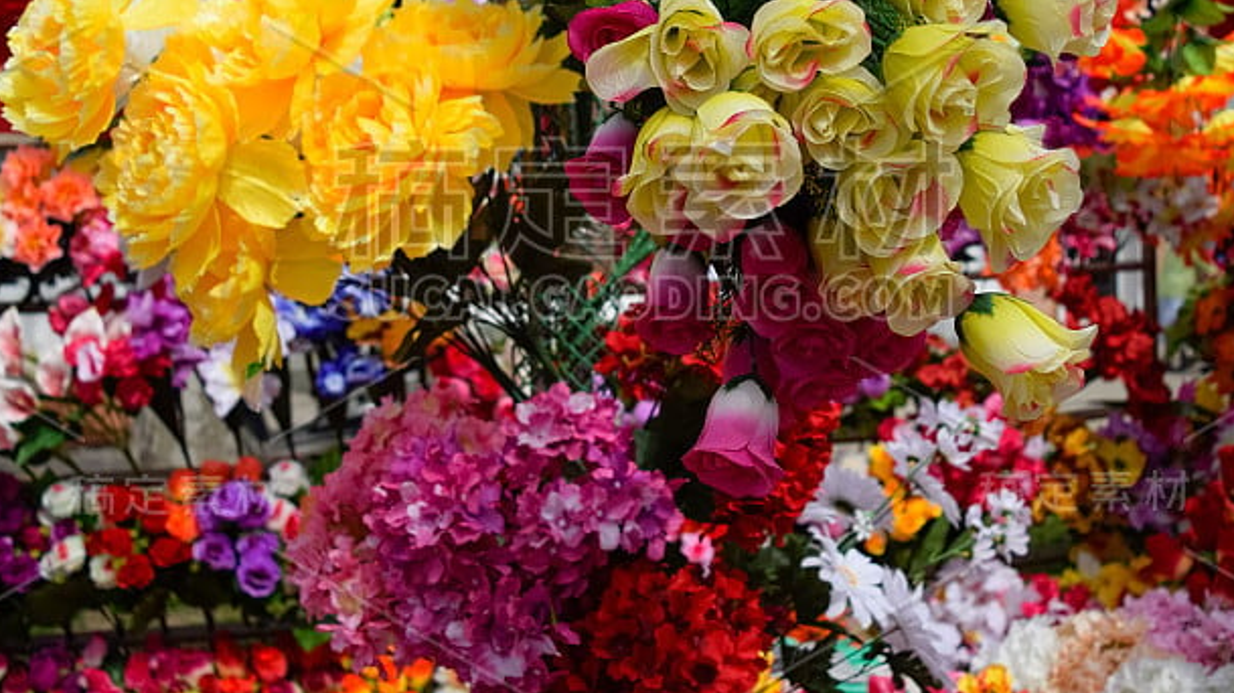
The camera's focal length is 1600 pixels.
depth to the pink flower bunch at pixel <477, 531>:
105.8 centimeters
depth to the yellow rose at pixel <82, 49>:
98.0 centimeters
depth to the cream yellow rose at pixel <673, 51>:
81.0 centimeters
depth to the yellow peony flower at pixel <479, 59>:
101.2 centimeters
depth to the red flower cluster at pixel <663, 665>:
105.4 centimeters
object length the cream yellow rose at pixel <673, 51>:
8.2 centimeters
